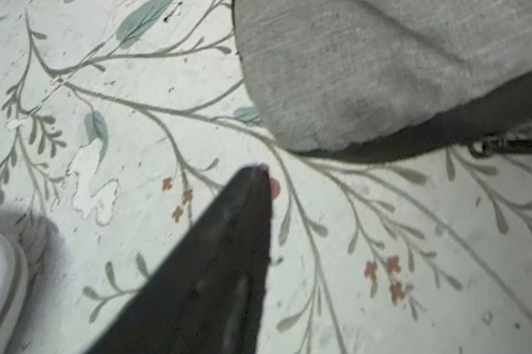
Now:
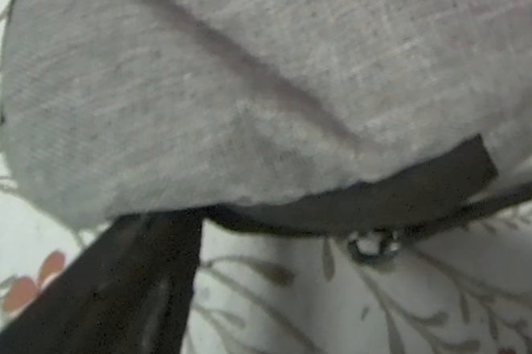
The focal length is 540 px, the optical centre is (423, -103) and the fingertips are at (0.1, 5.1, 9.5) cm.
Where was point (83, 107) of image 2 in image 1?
[295, 48]
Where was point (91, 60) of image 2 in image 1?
[295, 20]
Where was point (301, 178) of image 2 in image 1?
[434, 97]
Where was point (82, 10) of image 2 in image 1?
out of view
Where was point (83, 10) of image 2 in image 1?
out of view
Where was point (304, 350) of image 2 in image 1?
[437, 226]
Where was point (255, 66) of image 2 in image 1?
[398, 22]
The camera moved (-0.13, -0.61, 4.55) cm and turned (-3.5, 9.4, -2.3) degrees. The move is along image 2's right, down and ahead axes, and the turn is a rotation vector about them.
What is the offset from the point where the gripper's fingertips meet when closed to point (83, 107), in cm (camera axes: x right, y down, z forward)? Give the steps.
Match in image 1: (295, 48)
Lens distortion: small
Corrected for the turn = (295, 48) rotated by (3.5, -9.4, 2.3) degrees = (194, 13)
Disparity in x = 194 − 83 = 111 px
Pixels from centre = 194 − 423 = -229 px
Depth = (focal length × move right − pixels from centre × move ahead) ÷ disparity = (540 × (-0.13) − (-229) × 4.55) ÷ 111 = (-70.2 − (-1041.95)) ÷ 111 = 971.75 ÷ 111 = 8.8 cm
Right of the camera ≈ -5.5 cm
Down from the camera ≈ 3.2 cm
From the fingertips = (right, down, depth) − fingertips = (-5.5, 3.2, 8.8) − (0.1, 5.1, 9.5) = (-5.6, -1.9, -0.7) cm
If I closed now, would that point be between the fingertips? no
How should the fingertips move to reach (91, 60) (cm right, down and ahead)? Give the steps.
Match in image 1: (295, 20)
Lens distortion: small
Corrected for the turn = (295, 20) rotated by (3.5, -9.4, 2.3) degrees = (194, -16)
Disparity in x = 194 − 91 = 103 px
Pixels from centre = 194 − 423 = -229 px
Depth = (focal length × move right − pixels from centre × move ahead) ÷ disparity = (540 × (-0.13) − (-229) × 4.55) ÷ 103 = (-70.2 − (-1041.95)) ÷ 103 = 971.75 ÷ 103 = 9.4 cm
Right of the camera = (x − centre x) × depth ÷ focal length = (91 − 423) × 9.4 ÷ 540 = -5.8 cm
Down from the camera = (y − centre y) × depth ÷ focal length = (60 − (-103)) × 9.4 ÷ 540 = 2.8 cm
From the fingertips = (right, down, depth) − fingertips = (-5.8, 2.8, 9.4) − (0.1, 5.1, 9.5) = (-5.9, -2.3, -0.1) cm
If I closed now, would that point be between the fingertips? no
